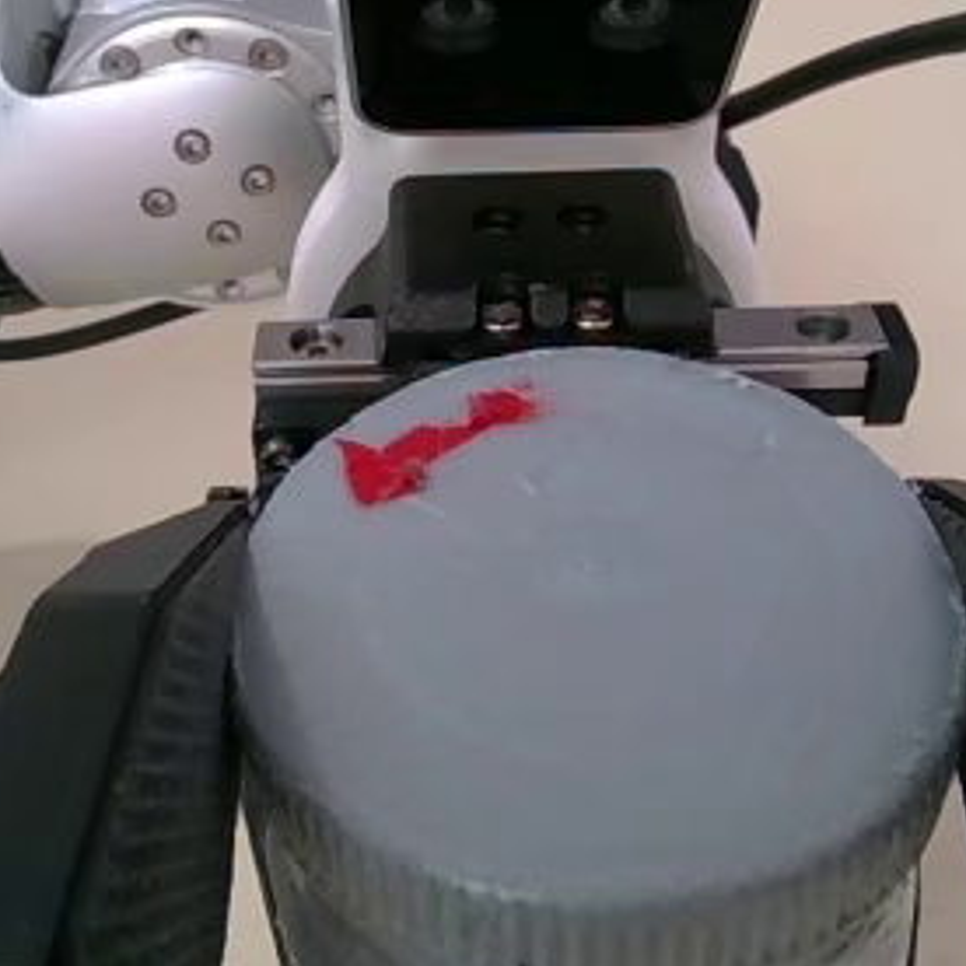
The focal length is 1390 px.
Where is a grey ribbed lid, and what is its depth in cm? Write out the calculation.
Pixel: (607, 705)
Edges: (239, 673), (964, 673)
Span in pixels = 964 - 239 = 725 px
Actual span ~ 4.5 cm
Depth = focal length * actual span / span in pixels = 1390 * 4.5 / 725 = 8.6 cm
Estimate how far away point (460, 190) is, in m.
0.17
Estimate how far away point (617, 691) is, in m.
0.08
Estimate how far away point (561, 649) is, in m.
0.09
